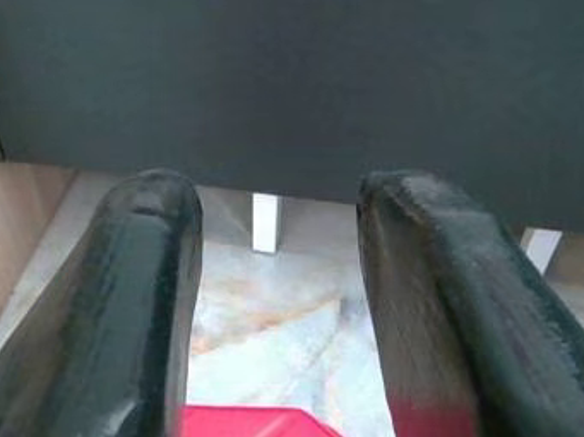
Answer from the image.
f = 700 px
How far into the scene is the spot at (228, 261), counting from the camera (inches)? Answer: 44.2 inches
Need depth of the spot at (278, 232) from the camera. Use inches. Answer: 43.8 inches
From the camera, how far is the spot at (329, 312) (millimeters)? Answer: 1060 millimeters
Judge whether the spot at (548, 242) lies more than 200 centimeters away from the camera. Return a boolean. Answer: false
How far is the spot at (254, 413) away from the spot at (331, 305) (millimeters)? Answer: 639 millimeters
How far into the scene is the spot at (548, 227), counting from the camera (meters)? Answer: 0.880 meters
